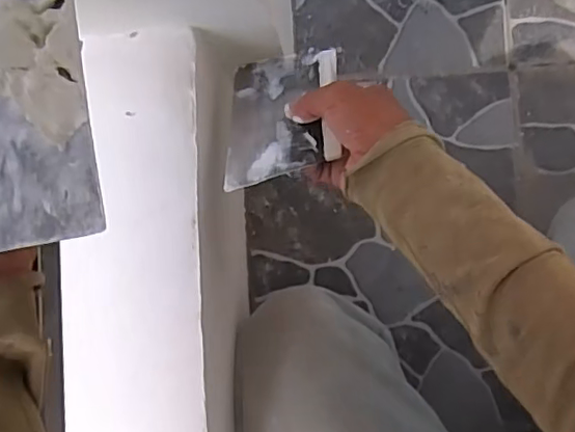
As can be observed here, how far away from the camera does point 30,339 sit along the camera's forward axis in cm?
26.6

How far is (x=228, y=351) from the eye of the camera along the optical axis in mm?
559

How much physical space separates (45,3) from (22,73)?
0.034 m

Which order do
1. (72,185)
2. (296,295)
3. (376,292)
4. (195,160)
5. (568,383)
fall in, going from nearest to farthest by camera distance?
(72,185) < (568,383) < (195,160) < (296,295) < (376,292)

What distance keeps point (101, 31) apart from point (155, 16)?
4.9 centimetres

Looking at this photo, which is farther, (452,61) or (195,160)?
(452,61)

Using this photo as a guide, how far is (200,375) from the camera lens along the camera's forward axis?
45.9 cm

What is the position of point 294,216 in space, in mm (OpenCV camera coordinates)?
(8, 1, 685)

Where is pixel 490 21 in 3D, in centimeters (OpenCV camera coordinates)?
(23.5, -22.6, 69.2)

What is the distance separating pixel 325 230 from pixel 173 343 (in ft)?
0.888

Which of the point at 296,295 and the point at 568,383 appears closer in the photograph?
the point at 568,383

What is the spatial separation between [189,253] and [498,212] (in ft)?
0.755

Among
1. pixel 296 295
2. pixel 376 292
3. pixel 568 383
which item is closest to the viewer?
pixel 568 383

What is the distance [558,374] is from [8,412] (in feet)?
0.933

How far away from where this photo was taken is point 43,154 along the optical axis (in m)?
0.229

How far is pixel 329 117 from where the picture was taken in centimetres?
43.7

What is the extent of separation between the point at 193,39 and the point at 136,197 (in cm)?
13.5

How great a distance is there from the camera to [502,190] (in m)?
0.664

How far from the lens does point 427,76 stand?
2.263 feet

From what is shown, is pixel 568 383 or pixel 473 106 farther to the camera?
pixel 473 106

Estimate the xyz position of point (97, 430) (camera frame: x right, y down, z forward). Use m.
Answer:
(-0.147, 0.166, 0.460)

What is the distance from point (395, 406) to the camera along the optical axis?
500 mm

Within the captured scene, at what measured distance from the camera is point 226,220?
57.7 cm
